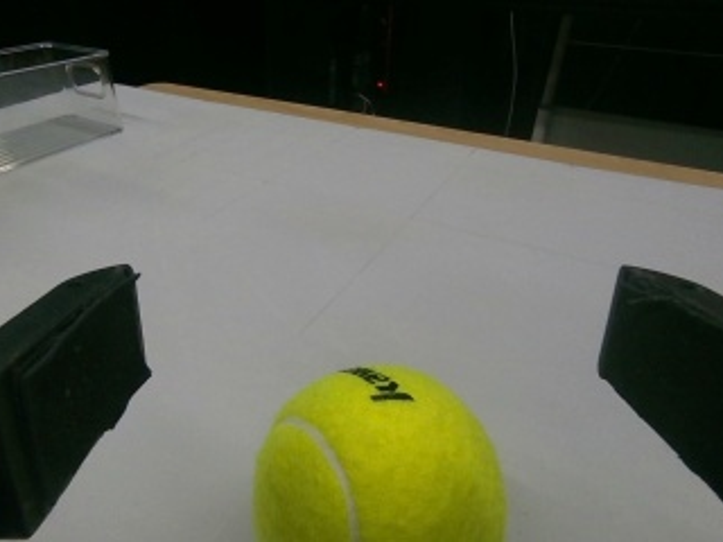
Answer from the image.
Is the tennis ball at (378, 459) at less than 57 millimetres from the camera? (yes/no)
No
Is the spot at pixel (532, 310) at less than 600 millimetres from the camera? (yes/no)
Yes
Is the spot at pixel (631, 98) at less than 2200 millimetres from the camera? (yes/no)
Yes
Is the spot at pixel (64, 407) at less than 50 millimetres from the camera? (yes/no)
No
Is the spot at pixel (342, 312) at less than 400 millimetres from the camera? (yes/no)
Yes
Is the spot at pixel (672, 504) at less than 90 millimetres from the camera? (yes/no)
No
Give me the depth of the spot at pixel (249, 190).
361 millimetres
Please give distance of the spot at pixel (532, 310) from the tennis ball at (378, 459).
171 millimetres
